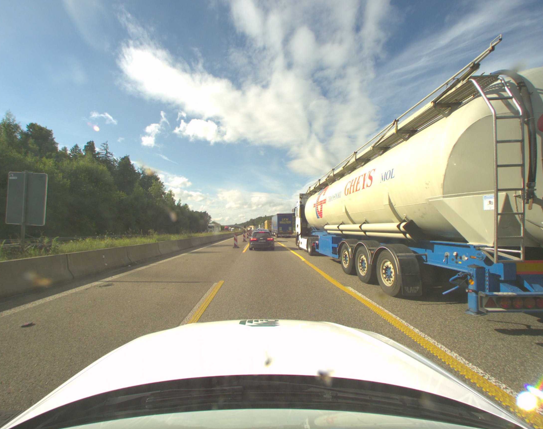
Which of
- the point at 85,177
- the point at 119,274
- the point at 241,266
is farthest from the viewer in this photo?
the point at 85,177

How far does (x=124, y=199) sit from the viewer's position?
5220 cm

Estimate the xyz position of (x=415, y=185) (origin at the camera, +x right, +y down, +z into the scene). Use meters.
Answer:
(2.59, -0.50, 4.59)

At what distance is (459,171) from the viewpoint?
3715mm

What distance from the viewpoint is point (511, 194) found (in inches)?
118

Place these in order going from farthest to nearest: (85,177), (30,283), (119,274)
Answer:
(85,177) > (119,274) > (30,283)

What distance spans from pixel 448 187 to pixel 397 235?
1856 millimetres

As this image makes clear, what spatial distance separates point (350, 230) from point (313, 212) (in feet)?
14.5

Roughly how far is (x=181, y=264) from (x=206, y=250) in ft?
22.7

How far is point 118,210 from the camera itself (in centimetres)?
4963

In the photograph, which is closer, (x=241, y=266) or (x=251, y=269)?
(x=251, y=269)

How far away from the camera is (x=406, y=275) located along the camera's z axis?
15.7ft

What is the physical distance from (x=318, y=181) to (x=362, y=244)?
5.13 metres

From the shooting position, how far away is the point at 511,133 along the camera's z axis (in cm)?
336

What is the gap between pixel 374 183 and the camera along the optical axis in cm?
606

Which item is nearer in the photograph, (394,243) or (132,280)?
(394,243)

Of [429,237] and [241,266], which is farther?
[241,266]

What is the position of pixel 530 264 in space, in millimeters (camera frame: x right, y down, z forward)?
(3509, 689, 3503)

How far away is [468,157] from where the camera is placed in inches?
142

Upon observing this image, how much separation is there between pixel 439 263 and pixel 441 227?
2.48 ft

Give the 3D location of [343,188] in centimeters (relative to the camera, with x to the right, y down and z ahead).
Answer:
(235, -84, 822)

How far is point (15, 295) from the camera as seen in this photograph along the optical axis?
17.6 ft

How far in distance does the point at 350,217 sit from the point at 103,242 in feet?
32.4
